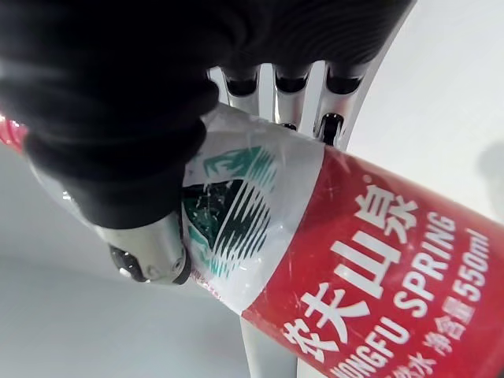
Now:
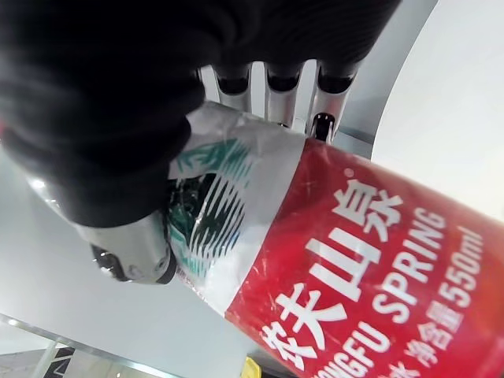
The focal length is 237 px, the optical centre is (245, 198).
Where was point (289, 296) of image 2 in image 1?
moved
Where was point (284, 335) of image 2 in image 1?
moved
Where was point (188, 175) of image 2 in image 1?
moved
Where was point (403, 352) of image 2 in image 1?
moved
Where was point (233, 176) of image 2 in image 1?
moved
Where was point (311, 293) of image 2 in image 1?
moved
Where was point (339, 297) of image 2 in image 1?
moved
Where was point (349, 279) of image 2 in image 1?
moved
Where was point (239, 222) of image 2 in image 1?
moved
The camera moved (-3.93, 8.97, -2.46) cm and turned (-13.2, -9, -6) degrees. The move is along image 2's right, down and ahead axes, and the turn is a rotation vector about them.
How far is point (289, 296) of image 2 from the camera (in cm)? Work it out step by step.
In image 1: it moved, so can't triangulate
Depth ~ 7.1 cm
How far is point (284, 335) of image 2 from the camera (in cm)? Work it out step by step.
In image 1: it moved, so can't triangulate
Depth ~ 7.2 cm
